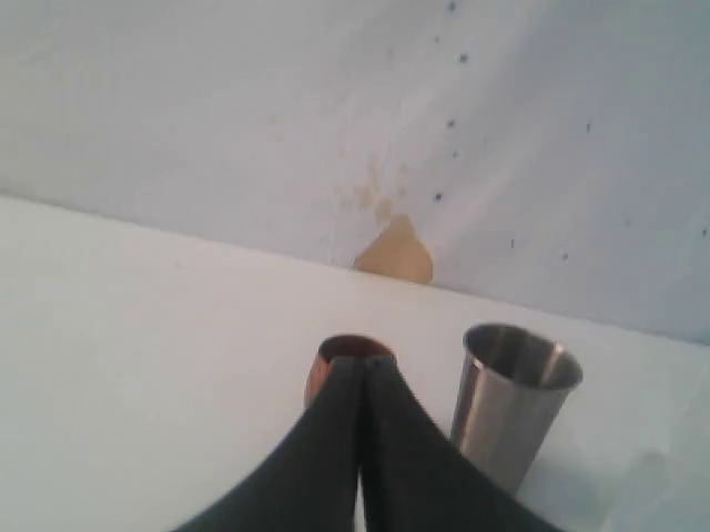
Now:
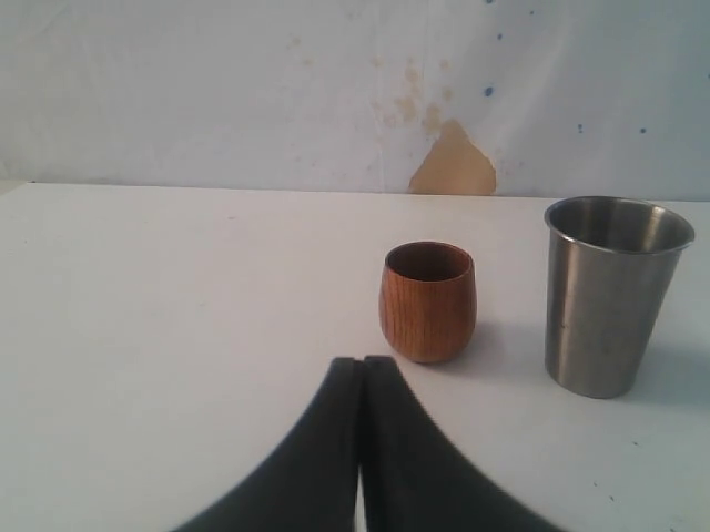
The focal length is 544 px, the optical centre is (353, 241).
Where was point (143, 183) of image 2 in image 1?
[98, 215]
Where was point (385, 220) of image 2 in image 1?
[327, 294]
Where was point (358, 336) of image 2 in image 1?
[284, 411]
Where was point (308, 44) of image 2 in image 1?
[285, 123]
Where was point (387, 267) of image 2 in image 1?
[320, 354]
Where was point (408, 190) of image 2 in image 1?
[354, 266]
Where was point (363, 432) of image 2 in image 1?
on the gripper
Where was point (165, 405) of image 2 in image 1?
[91, 459]
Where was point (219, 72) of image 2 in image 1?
[196, 129]
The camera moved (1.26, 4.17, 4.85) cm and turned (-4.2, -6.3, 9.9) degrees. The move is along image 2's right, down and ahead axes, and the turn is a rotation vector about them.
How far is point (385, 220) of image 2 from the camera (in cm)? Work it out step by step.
In image 1: (327, 294)
Lens distortion: small
With the camera's turn undone = (327, 294) rotated by (4.2, 6.3, -9.9) degrees = (393, 253)
Disparity in y = 253 − 220 = 33 px
Pixels from centre = 253 − 241 = 12 px
Depth = (focal length × move down − pixels from centre × move ahead) ÷ disparity = (544 × 4.17 − 12 × 4.85) ÷ 33 = (2268.48 − 58.2) ÷ 33 = 2210.28 ÷ 33 = 67.0 cm
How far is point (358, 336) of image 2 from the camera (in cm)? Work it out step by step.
In image 1: (284, 411)
Lens distortion: small
With the camera's turn undone = (284, 411) rotated by (4.2, 6.3, -9.9) degrees = (371, 372)
Disparity in y = 372 − 336 = 36 px
Pixels from centre = 372 − 241 = 131 px
Depth = (focal length × move down − pixels from centre × move ahead) ÷ disparity = (544 × 4.17 − 131 × 4.85) ÷ 36 = (2268.48 − 635.35) ÷ 36 = 1633.13 ÷ 36 = 45.4 cm
